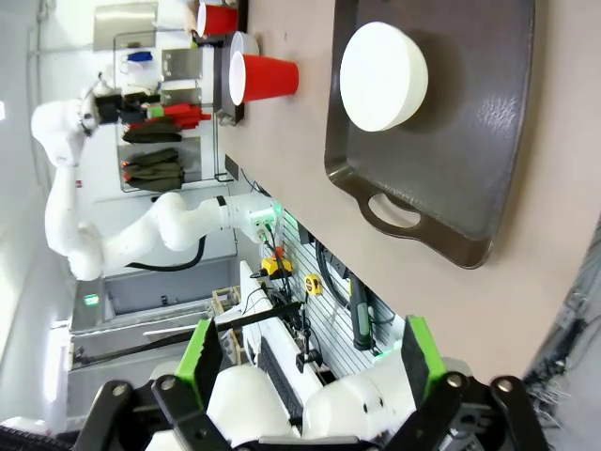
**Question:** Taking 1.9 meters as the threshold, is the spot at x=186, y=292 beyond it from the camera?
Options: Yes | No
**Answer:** Yes

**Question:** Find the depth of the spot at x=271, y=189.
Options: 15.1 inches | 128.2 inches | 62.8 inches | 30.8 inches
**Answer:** 30.8 inches

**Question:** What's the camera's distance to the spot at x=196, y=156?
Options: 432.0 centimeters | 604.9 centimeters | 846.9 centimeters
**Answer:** 432.0 centimeters

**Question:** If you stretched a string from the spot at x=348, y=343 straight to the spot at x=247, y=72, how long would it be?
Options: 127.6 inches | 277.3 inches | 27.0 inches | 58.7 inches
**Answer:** 27.0 inches

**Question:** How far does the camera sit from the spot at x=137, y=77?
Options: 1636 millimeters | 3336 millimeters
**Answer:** 3336 millimeters

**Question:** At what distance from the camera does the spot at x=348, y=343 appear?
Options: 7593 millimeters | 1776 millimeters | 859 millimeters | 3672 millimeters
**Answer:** 859 millimeters

